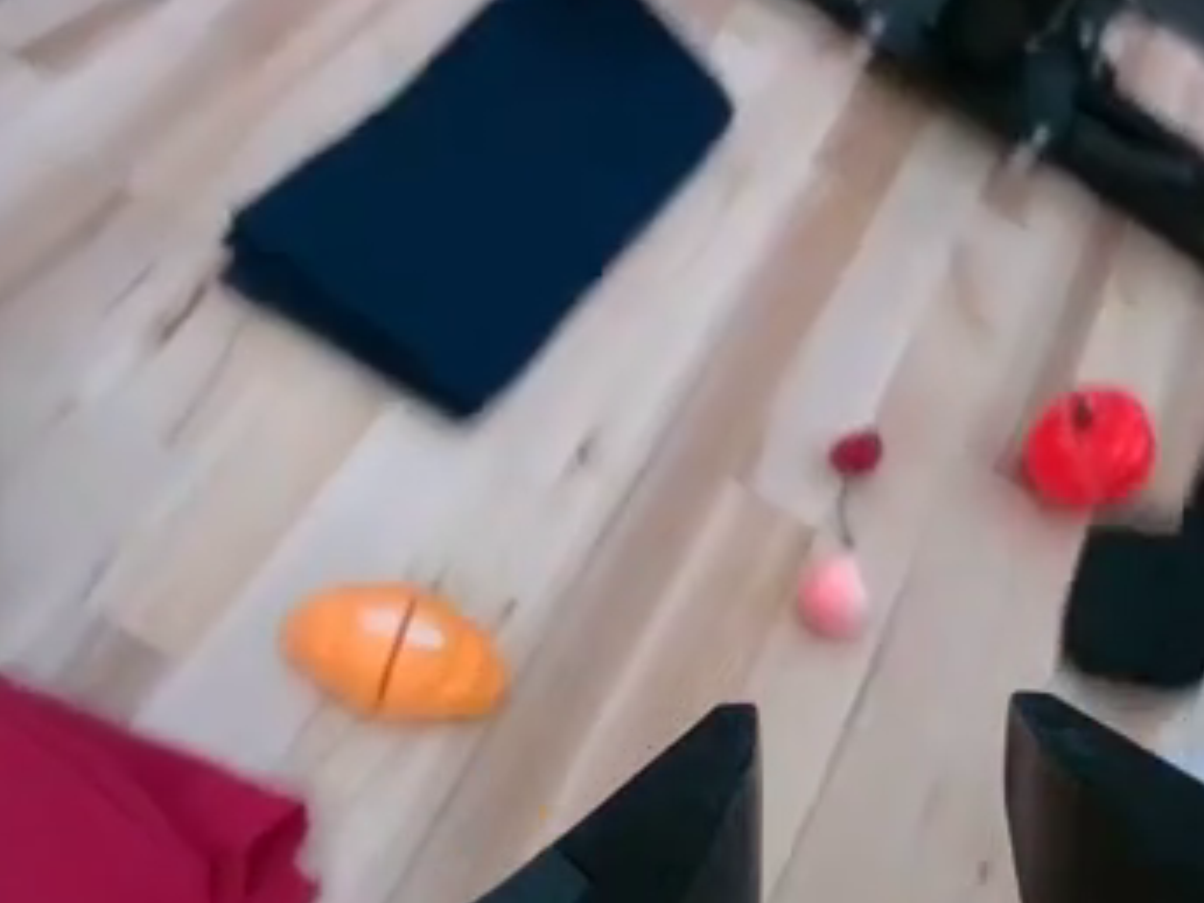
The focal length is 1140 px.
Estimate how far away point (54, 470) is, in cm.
38.8
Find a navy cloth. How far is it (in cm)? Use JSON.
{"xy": [488, 169], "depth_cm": 49.2}
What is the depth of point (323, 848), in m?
0.372
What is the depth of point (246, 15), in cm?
49.5
